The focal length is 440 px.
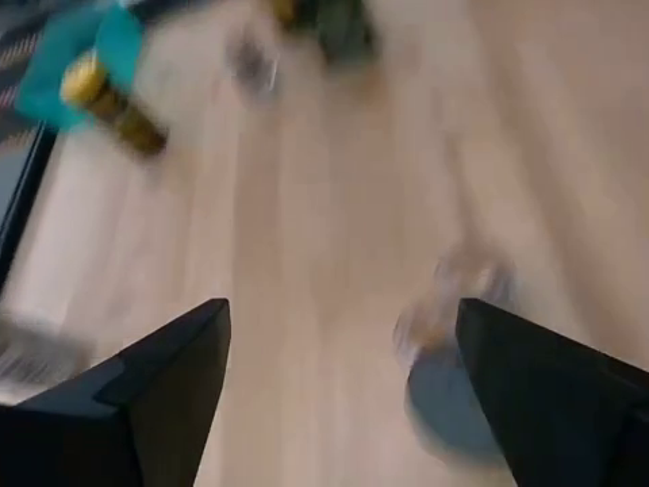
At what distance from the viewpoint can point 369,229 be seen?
33.7cm

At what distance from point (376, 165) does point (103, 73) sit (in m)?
0.28

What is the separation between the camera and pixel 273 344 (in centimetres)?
32.0

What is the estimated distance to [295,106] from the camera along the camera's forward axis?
1.424 ft

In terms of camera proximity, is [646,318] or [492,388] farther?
[646,318]

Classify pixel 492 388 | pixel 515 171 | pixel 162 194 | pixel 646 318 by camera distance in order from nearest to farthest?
1. pixel 492 388
2. pixel 646 318
3. pixel 515 171
4. pixel 162 194

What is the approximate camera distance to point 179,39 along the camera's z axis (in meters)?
0.58

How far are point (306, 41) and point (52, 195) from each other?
36.0cm

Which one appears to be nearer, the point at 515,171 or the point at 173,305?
the point at 515,171

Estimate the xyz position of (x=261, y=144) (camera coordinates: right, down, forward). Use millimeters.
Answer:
(-62, -97, 427)

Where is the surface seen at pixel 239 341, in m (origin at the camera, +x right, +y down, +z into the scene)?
(-0.065, 0.075, 0.331)

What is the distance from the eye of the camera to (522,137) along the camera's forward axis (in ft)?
1.08

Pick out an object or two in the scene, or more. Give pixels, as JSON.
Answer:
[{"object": "grey-lidded jar", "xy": [452, 392]}]

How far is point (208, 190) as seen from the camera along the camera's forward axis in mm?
423

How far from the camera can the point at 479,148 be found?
33.7 centimetres

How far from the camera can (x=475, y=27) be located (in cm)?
39.7

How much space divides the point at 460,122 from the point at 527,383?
1.012 feet

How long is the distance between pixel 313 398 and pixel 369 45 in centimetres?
32.0
